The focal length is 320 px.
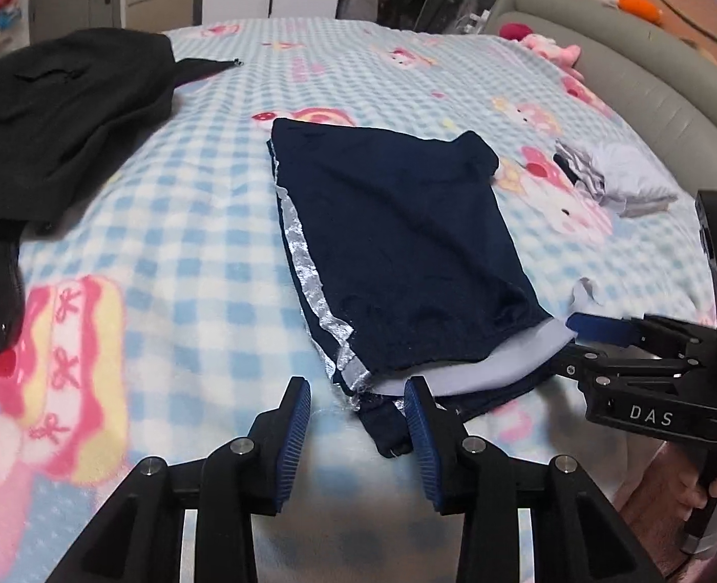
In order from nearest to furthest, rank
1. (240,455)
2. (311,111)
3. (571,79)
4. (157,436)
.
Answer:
(240,455) < (157,436) < (311,111) < (571,79)

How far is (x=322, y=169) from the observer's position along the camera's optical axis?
0.725 ft

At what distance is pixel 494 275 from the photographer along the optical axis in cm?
17.0

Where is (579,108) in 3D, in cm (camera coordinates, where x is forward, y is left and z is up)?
(52.8, -53.3, 44.9)

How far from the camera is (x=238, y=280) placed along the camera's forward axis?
16.5 centimetres

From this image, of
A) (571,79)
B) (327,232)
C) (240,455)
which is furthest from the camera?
(571,79)

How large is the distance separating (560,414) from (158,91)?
48.2 centimetres

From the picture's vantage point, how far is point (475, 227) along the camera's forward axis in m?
0.215

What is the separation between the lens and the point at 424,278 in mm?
168

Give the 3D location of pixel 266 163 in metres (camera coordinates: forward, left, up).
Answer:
(0.244, 0.077, 0.109)

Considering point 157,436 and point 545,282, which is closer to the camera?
point 157,436

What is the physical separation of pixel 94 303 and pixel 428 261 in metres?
0.189

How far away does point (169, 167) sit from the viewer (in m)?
0.211

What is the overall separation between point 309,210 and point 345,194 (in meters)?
0.032

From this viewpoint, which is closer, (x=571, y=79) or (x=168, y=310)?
(x=168, y=310)

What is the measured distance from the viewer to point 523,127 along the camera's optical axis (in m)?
0.481

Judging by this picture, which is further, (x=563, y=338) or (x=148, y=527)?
(x=563, y=338)

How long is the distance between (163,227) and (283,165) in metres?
0.097

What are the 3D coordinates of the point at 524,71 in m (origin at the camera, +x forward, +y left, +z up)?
(0.638, -0.466, 0.623)

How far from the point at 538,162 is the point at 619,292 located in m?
0.239

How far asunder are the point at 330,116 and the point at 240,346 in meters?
0.291

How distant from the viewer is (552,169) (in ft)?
1.194

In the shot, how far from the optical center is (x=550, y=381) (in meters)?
0.164
